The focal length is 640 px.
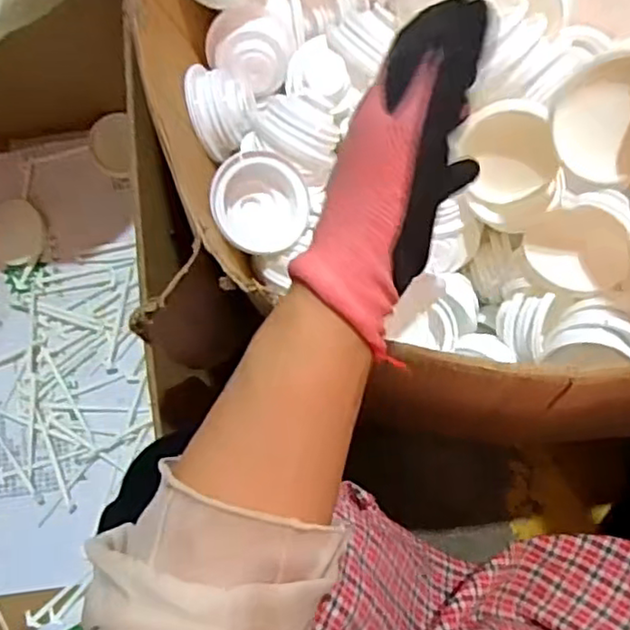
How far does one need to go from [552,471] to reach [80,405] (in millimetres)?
594

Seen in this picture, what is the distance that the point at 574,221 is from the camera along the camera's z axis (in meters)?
0.506

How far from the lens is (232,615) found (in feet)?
0.829

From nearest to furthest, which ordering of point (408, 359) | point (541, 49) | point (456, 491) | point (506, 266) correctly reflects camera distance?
point (408, 359) < point (541, 49) < point (506, 266) < point (456, 491)

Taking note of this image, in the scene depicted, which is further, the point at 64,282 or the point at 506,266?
the point at 64,282

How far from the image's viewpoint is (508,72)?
502 mm

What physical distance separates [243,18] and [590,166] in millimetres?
297

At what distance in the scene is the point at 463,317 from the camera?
1.858 feet

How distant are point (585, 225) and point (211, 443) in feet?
1.196

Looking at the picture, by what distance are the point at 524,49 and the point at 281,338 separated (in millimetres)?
353

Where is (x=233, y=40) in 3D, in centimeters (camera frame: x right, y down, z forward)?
(-6.5, -21.7, 53.8)

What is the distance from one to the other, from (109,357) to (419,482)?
427mm

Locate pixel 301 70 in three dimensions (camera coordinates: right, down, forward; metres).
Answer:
(-0.010, -0.198, 0.549)

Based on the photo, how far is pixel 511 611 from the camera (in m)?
0.461

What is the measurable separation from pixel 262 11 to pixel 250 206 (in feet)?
0.542

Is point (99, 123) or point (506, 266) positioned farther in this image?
point (99, 123)

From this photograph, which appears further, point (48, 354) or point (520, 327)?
point (48, 354)

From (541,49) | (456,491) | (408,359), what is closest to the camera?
(408,359)

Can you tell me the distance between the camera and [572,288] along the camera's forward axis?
0.497 metres

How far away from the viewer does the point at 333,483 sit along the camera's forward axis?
0.998 ft

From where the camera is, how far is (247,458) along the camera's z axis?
0.277 meters

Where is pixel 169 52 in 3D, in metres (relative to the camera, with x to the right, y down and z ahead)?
(-0.109, -0.196, 0.508)

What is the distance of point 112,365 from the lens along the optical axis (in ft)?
2.676
